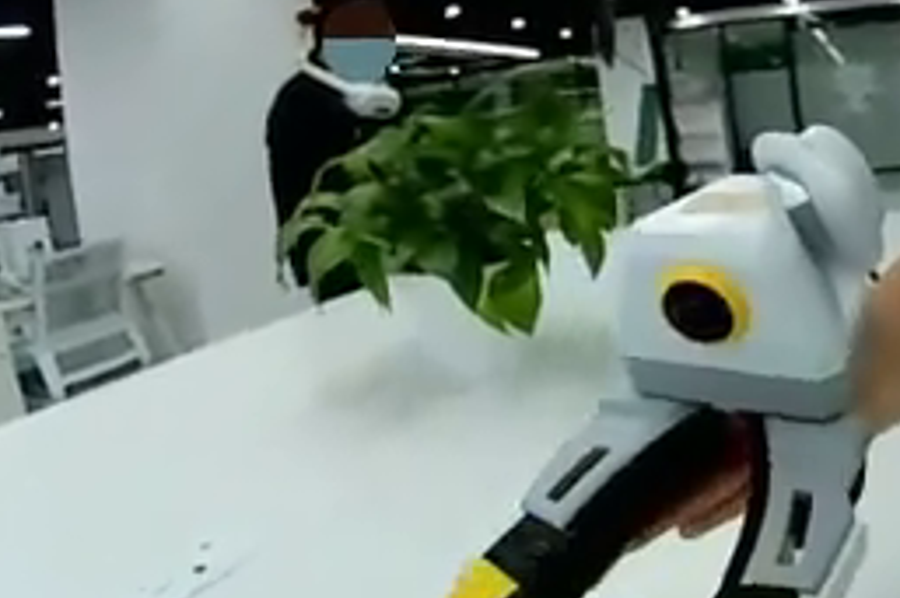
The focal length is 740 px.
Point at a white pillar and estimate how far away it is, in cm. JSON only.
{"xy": [176, 124], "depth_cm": 302.8}
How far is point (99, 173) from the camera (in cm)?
334.8
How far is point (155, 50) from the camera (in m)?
3.02
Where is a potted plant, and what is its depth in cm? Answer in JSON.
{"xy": [474, 197], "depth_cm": 74.2}
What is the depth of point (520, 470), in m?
0.59
